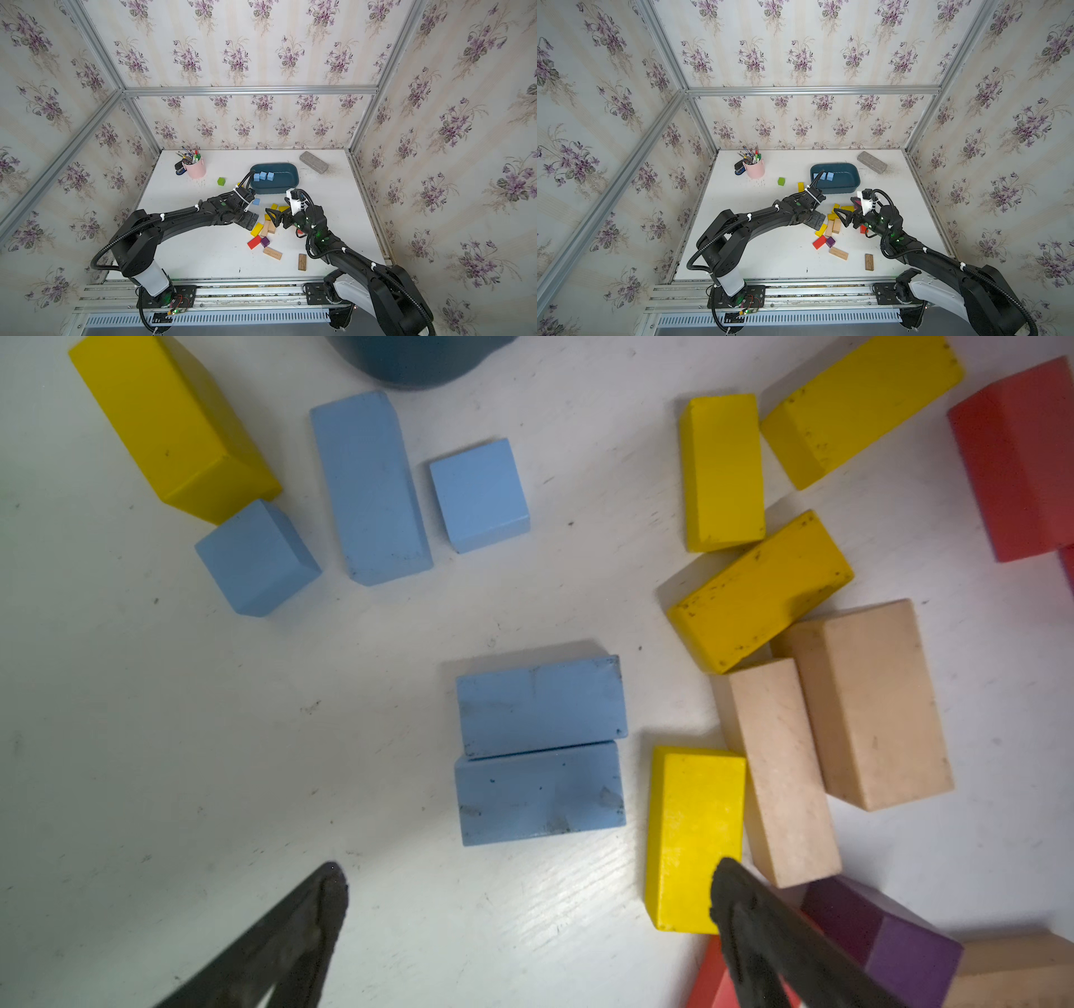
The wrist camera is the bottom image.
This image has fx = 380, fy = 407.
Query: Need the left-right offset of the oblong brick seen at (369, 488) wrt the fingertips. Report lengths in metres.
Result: Compared with the fingertips, the oblong brick seen at (369, 488) sits off to the side by 0.058 m left.
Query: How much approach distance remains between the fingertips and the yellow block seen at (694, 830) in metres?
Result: To be level with the yellow block seen at (694, 830), the gripper must still advance 0.034 m.
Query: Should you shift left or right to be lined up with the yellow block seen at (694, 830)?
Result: For alignment with the yellow block seen at (694, 830), the direction of travel is right.
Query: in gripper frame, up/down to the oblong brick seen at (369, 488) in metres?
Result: In the gripper frame, the vertical correction needed to align with the oblong brick seen at (369, 488) is 0.080 m up.
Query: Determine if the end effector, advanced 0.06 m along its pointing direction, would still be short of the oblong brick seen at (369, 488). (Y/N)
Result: Y
